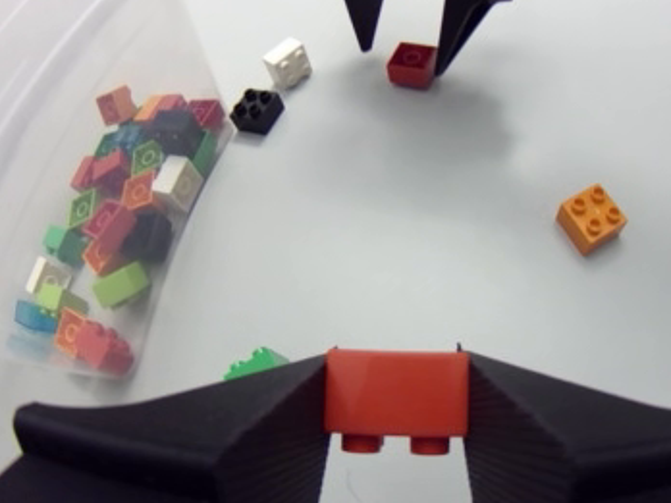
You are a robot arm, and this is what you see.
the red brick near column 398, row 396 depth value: 3.5 in
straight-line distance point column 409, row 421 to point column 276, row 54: 12.8 in
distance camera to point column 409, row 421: 3.5 in
